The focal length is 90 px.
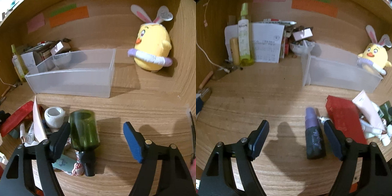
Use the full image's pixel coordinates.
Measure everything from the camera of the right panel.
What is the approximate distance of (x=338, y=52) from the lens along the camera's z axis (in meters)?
0.30

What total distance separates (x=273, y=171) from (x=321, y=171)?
2.69 inches

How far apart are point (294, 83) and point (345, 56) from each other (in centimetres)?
25.4

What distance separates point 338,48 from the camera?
0.934ft

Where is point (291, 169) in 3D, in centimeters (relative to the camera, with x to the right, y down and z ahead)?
(-0.4, 9.9, 9.9)

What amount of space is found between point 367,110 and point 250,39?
359mm

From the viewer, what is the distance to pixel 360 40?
1.093 feet

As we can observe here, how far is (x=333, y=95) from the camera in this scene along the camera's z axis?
0.21m

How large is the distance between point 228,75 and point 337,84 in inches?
12.75

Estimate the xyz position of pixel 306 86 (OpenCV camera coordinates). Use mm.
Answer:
(31, -28, 224)

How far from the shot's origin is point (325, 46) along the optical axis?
0.28m

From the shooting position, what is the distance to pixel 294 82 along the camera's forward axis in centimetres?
23.2

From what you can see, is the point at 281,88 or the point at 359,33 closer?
the point at 281,88

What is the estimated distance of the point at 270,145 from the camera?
0.401 feet

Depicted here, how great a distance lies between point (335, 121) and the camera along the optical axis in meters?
0.12

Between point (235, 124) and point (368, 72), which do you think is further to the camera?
point (368, 72)

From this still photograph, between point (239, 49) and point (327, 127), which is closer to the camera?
point (327, 127)
